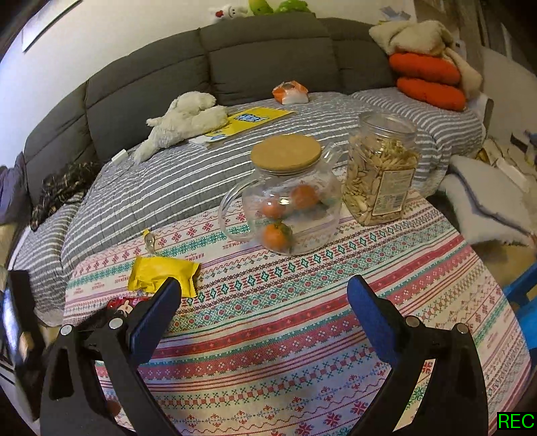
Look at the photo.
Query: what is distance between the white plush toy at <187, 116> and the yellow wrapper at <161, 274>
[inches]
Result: 16.2
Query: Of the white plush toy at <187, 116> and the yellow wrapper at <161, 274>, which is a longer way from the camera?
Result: white plush toy
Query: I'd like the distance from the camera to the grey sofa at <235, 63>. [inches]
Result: 24.8
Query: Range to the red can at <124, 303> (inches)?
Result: 8.0
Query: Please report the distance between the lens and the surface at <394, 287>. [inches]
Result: 8.2
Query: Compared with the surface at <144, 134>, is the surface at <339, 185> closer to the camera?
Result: Yes
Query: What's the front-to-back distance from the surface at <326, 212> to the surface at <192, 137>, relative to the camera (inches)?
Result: 9.3
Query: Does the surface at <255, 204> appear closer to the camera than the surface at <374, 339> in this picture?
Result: No
